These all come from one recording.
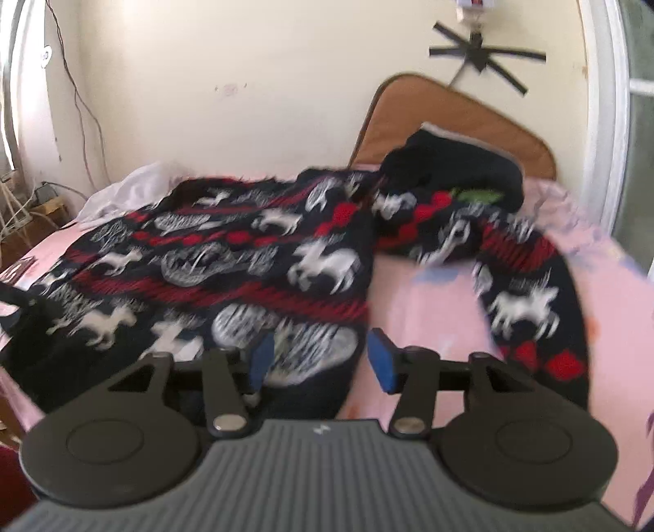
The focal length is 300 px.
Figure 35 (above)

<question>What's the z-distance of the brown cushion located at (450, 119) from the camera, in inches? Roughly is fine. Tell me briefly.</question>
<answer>That's 17 inches.</answer>
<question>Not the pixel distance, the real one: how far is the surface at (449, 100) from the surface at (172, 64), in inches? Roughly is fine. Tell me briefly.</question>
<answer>I get 22 inches.</answer>
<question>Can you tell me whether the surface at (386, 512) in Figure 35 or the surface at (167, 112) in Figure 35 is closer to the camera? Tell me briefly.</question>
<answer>Going with the surface at (386, 512) in Figure 35.</answer>
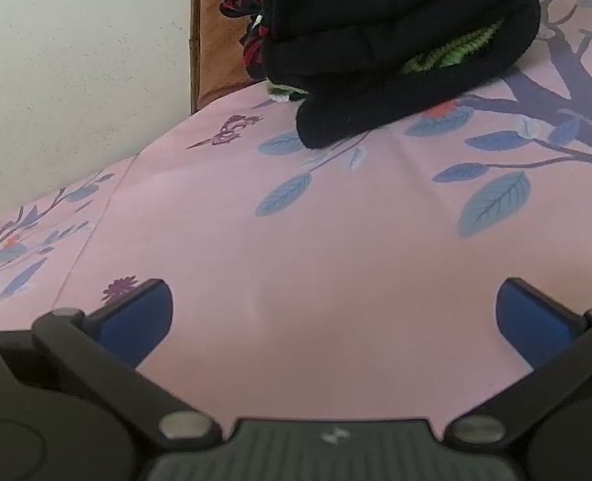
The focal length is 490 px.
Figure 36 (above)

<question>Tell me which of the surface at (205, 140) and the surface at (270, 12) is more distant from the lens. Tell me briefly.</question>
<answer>The surface at (205, 140), I'd say.</answer>
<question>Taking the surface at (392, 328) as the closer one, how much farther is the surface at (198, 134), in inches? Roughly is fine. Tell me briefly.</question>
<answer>I'd say 10 inches.</answer>
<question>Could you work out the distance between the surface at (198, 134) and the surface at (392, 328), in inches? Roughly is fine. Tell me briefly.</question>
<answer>Estimated: 12 inches.</answer>
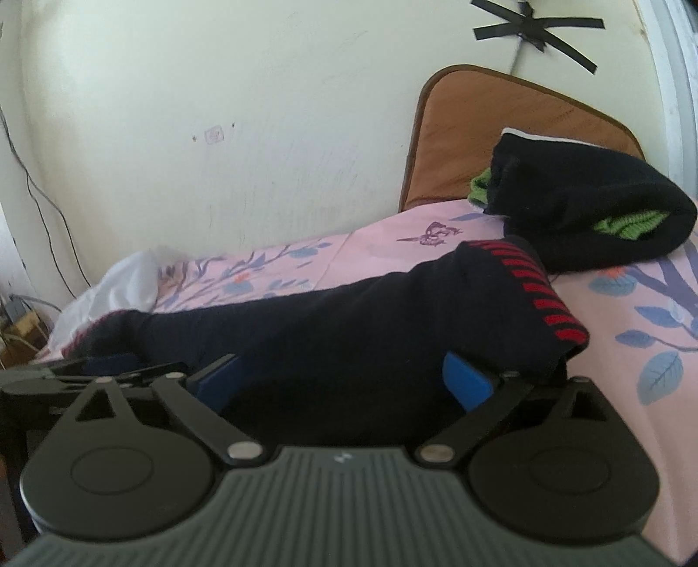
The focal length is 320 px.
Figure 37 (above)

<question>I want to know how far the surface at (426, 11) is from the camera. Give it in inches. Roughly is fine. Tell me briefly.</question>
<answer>The depth is 12 inches.</answer>
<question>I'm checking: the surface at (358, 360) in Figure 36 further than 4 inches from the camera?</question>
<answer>yes</answer>
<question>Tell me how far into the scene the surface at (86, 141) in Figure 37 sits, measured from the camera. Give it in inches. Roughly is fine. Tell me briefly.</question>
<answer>I'd estimate 18 inches.</answer>
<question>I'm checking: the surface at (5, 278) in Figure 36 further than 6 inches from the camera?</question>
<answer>yes</answer>
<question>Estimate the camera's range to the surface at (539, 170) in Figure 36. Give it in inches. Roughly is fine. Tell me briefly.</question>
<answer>It's about 8 inches away.</answer>
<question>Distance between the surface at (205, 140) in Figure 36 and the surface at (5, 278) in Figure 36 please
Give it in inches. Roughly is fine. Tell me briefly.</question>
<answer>Estimated: 8 inches.</answer>
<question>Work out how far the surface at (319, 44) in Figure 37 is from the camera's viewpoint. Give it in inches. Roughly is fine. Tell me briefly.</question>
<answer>Somewhere near 14 inches.</answer>
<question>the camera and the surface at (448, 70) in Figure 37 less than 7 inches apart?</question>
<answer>no</answer>
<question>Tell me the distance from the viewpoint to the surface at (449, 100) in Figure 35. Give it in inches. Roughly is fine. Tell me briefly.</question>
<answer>The depth is 17 inches.</answer>
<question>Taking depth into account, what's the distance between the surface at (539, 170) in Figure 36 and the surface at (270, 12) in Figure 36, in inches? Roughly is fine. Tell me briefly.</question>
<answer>They're about 7 inches apart.</answer>
